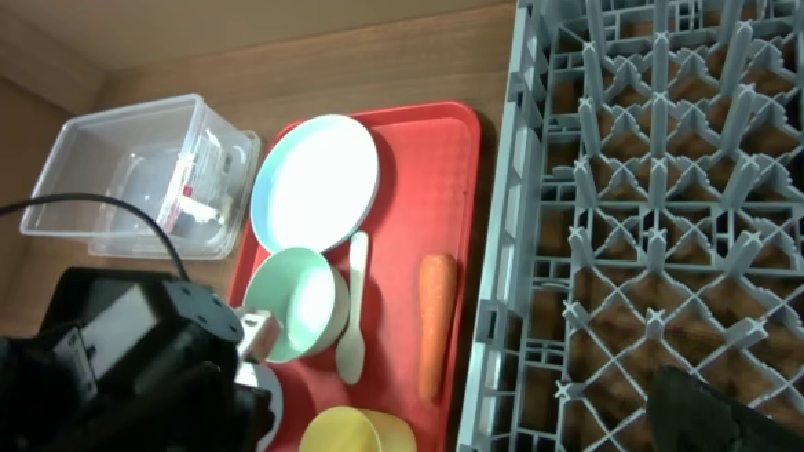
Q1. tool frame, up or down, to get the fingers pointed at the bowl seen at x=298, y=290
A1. down

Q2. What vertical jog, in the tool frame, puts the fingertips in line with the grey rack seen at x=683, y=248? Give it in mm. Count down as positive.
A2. 94

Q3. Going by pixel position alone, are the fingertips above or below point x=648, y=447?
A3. above

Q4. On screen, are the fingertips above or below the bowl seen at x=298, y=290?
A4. below

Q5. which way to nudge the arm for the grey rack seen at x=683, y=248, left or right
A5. right

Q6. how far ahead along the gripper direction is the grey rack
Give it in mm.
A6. 241

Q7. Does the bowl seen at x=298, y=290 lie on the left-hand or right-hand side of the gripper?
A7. left

